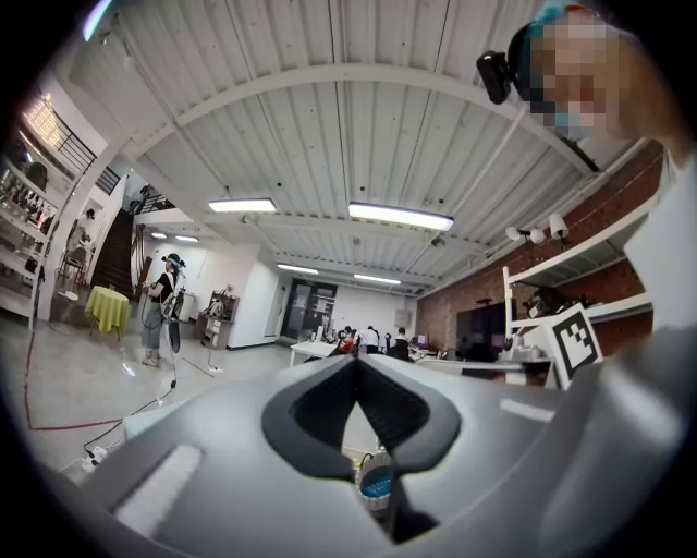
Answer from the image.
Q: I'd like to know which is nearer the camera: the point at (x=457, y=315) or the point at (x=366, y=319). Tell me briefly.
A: Pretty sure it's the point at (x=457, y=315).
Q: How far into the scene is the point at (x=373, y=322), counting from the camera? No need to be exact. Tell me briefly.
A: About 490 cm from the camera.
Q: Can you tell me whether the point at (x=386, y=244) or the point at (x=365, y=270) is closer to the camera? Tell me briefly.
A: The point at (x=386, y=244) is the nearer one.
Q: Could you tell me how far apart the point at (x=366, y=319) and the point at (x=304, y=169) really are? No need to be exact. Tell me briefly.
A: The distance is about 424 cm.
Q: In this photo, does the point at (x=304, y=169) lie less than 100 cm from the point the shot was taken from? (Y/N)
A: N
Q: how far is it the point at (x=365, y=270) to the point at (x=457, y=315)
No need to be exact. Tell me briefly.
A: Looks like 265 cm.
